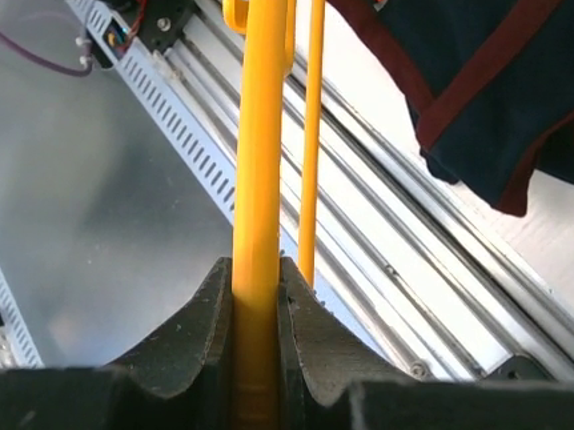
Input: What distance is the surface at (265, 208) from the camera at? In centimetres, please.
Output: The camera is 11.5 cm from the surface at (265, 208).
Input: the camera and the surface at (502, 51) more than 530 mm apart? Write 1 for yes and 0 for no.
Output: 0
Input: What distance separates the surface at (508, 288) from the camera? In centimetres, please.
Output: The camera is 34.8 cm from the surface at (508, 288).
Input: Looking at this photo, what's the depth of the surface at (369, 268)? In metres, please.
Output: 0.403 m.
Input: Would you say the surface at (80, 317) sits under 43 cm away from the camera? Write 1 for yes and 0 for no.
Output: 0
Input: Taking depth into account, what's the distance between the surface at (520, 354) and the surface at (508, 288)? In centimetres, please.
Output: approx 4.2 cm
